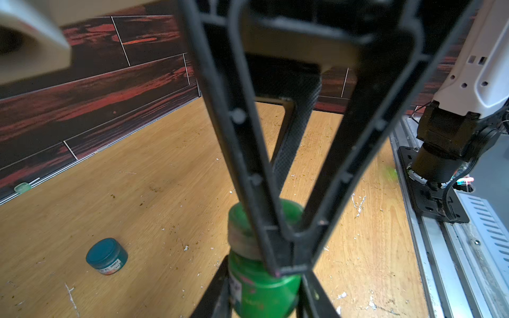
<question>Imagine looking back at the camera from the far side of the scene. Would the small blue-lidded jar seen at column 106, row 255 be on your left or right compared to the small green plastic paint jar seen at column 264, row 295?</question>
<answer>Right</answer>
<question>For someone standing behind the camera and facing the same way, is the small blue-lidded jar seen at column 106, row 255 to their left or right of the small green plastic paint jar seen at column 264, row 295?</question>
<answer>Left</answer>
